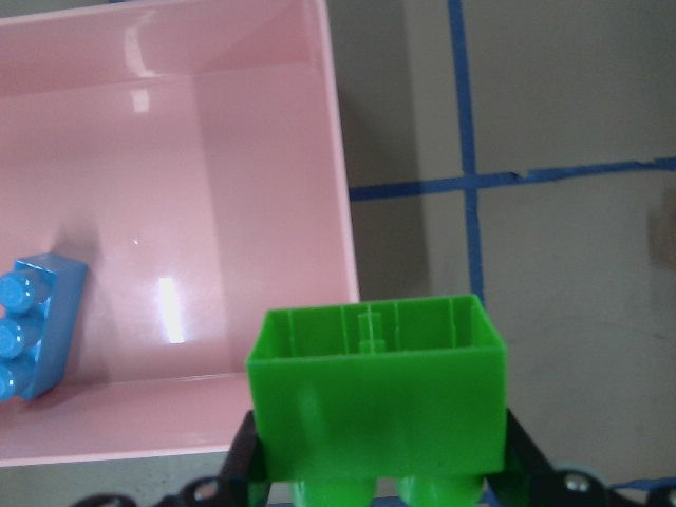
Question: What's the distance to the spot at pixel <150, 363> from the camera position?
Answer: 372 millimetres.

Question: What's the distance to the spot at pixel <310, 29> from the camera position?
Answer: 292 millimetres.

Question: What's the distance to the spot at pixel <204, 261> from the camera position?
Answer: 363 millimetres.

